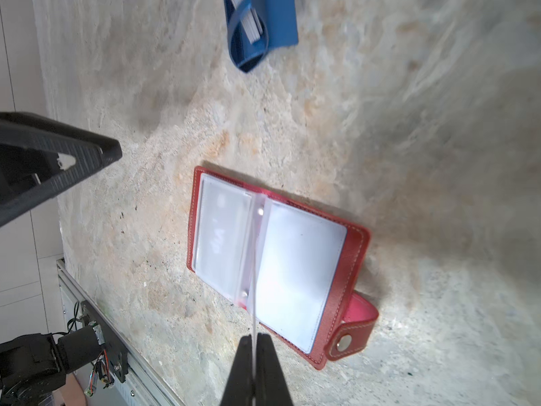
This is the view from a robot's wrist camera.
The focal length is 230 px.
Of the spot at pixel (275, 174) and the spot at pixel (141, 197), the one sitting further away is the spot at pixel (141, 197).
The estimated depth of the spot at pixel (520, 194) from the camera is one hundred six millimetres.
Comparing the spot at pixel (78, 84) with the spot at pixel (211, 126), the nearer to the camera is the spot at pixel (211, 126).
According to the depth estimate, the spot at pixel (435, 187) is one hundred twenty-two millimetres from the camera.
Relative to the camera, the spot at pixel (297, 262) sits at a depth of one hundred fifty-eight millimetres.
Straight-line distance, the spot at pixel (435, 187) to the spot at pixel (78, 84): five hundred eleven millimetres.
